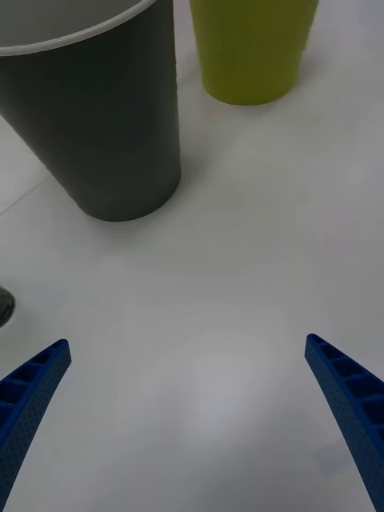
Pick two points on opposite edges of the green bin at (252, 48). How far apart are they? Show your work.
True span ≈ 15.1 cm
Edge pixels: (198, 52), (302, 52)
Span in the image = 302 - 198 = 104 px
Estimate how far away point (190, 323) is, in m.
0.334
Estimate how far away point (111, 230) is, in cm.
40.2
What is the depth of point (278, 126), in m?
0.465
